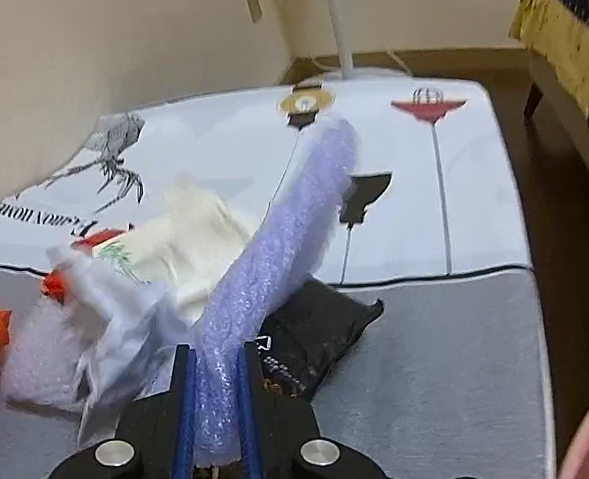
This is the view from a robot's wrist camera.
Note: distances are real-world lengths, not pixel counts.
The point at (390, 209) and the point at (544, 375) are 170 millimeters apart.
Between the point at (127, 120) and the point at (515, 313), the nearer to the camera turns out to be the point at (515, 313).
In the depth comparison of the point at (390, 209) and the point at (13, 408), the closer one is the point at (13, 408).
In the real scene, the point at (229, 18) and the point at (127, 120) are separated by 601 millimeters, point to point.
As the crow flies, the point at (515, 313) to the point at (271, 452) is 206 millimeters.
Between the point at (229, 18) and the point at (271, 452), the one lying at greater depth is the point at (229, 18).
